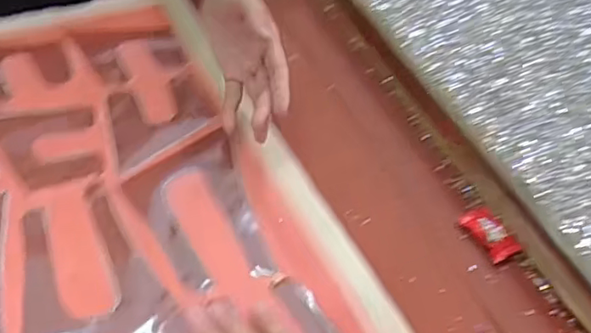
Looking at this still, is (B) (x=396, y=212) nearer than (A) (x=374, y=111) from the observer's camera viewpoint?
Yes

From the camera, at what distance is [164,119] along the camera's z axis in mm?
553

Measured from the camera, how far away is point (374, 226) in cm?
48.9

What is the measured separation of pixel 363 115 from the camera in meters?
0.58

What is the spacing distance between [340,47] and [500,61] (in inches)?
6.68

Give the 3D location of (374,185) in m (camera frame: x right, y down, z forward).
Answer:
(0.068, 0.017, 0.517)

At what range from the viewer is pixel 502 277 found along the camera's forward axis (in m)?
0.47

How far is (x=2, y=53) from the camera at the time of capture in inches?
22.78

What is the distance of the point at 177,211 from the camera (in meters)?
0.48

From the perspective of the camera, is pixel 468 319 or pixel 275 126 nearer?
pixel 468 319

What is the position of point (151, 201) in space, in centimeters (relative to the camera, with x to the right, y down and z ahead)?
(-11.8, 2.9, 48.9)

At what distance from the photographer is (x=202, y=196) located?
1.626ft

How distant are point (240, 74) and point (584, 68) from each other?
0.38 m

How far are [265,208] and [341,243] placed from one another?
0.228 feet

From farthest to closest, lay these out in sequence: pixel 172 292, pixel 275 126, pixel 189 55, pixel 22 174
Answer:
pixel 189 55
pixel 275 126
pixel 22 174
pixel 172 292

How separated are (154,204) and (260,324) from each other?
0.449 feet

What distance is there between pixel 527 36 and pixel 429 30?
11.2 cm

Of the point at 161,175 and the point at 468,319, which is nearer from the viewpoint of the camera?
the point at 468,319

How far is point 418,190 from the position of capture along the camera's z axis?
51.7cm

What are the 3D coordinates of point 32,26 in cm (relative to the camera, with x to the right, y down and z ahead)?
(-27.0, -14.4, 61.3)

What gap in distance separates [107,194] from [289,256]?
0.522 feet

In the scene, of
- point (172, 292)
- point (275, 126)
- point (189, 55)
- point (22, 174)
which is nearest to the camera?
point (172, 292)

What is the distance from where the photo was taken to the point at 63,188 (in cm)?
48.8
